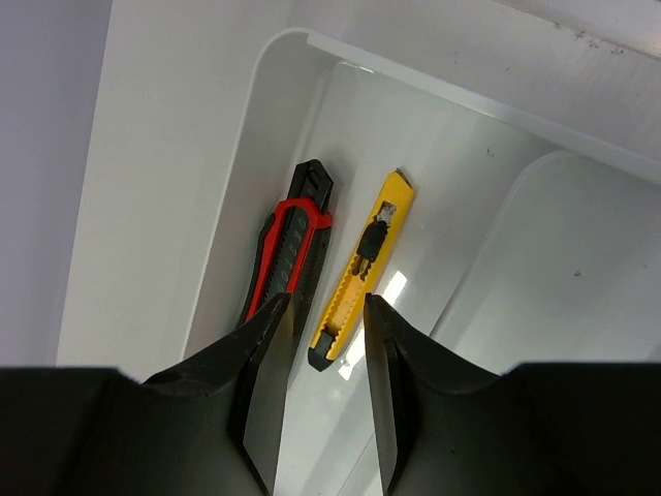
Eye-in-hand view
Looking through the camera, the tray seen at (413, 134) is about 16.3 centimeters away.
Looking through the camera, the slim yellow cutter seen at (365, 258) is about 17.8 centimeters away.
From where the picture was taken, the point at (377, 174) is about 17.4 centimeters away.
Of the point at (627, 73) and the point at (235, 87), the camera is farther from the point at (235, 87).
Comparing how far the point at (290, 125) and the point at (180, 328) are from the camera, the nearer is the point at (290, 125).
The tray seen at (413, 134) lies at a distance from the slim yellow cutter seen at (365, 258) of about 5.5 centimeters.
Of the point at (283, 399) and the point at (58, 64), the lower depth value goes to the point at (283, 399).
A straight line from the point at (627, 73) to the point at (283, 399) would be 15.0 centimeters long.
